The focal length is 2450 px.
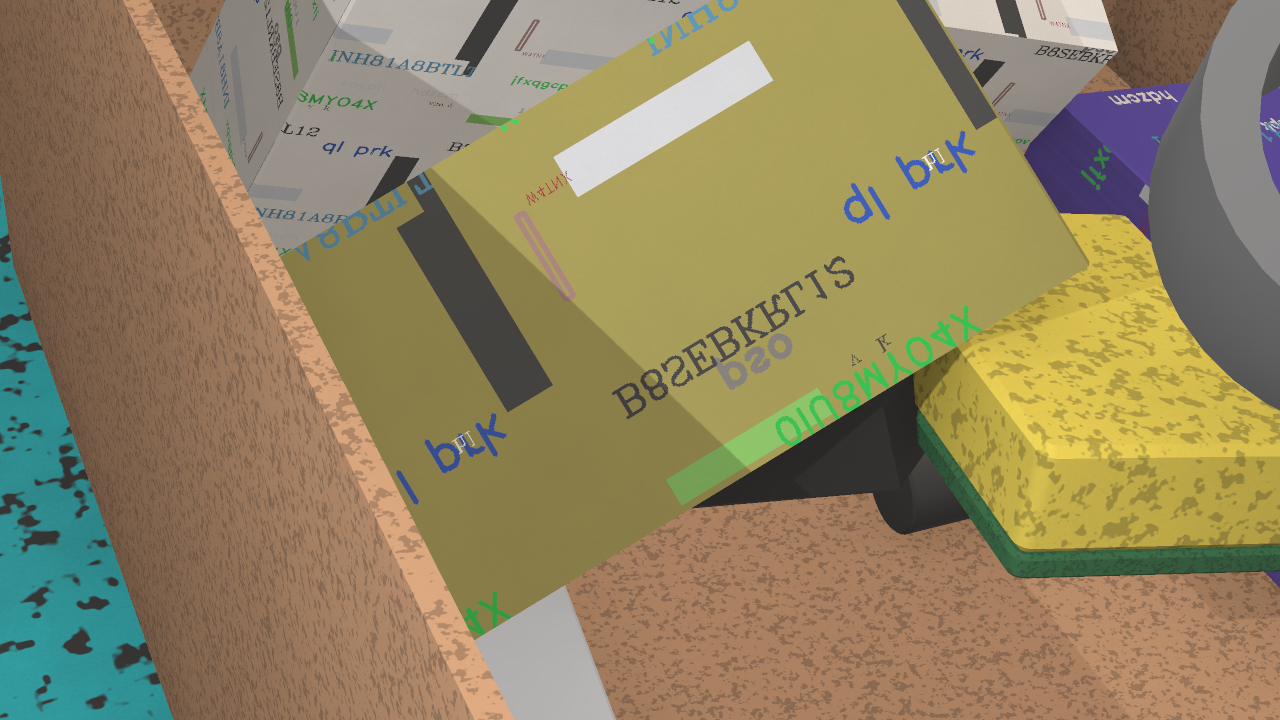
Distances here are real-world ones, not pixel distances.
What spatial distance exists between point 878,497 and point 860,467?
14.3cm

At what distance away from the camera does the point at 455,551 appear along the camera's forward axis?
52.1 centimetres

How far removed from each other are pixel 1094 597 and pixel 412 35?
0.240m

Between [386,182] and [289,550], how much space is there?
9.16 inches

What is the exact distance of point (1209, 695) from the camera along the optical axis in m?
0.631

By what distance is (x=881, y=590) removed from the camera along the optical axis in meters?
0.660

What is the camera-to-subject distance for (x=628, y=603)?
2.140 ft

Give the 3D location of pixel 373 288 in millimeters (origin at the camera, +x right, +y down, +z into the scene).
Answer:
(-57, -15, 524)

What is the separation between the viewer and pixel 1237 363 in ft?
1.708

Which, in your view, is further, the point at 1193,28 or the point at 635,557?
the point at 1193,28

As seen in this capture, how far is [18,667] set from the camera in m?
0.631

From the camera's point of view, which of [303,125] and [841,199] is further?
[303,125]

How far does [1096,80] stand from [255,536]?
52.0 cm

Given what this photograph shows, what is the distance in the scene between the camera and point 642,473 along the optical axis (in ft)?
1.716

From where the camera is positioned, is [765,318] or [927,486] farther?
[927,486]

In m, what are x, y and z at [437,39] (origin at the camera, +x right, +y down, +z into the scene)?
(-0.048, -0.076, 0.581)

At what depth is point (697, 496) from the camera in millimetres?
523
